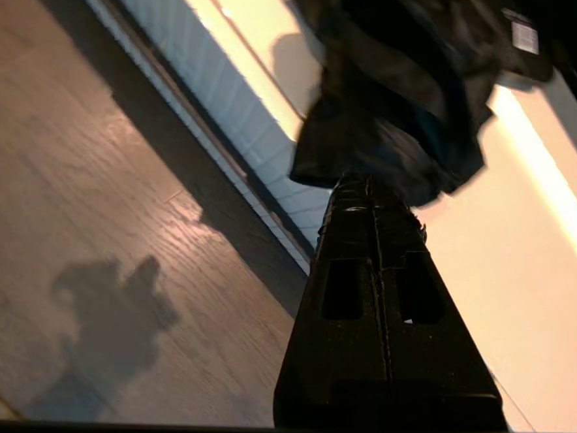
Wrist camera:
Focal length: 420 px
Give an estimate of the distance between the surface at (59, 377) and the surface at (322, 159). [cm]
58.4cm.

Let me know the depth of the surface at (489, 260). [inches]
16.0in.

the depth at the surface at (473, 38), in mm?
281mm.

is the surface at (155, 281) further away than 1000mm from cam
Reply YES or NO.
NO.

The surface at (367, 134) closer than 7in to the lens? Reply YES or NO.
NO.

